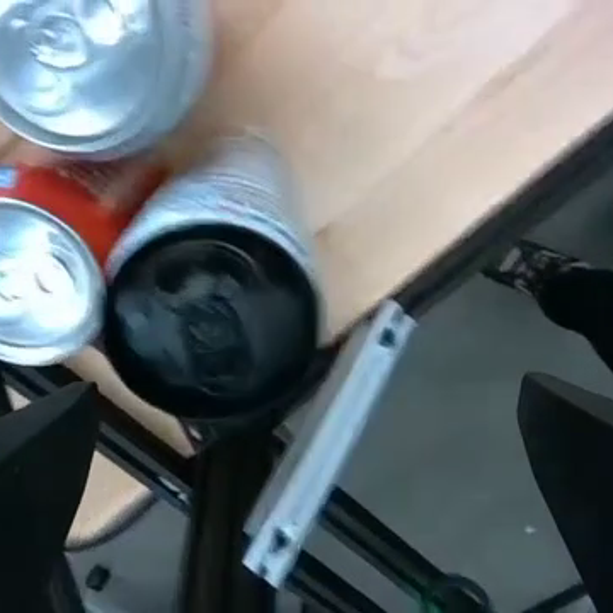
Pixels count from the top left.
The distance from the fingertips to the canned beverage near (26, 230) is 98 mm.
The distance between the lens and the can near (215, 326) is 133 mm.
In the plane perpendicular to the gripper's axis, the tool must move to align with the can near (215, 326) by 18 mm to the left and 7 mm up.
